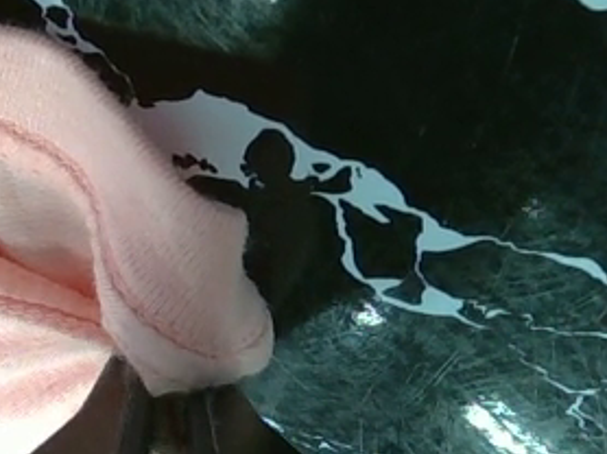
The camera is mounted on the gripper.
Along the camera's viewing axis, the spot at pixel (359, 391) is 6 in out.
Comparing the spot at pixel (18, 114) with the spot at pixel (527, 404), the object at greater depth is the spot at pixel (527, 404).
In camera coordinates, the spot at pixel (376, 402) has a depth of 6 in.
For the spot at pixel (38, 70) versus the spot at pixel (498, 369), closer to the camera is the spot at pixel (38, 70).
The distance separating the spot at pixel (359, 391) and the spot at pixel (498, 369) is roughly 1 in.
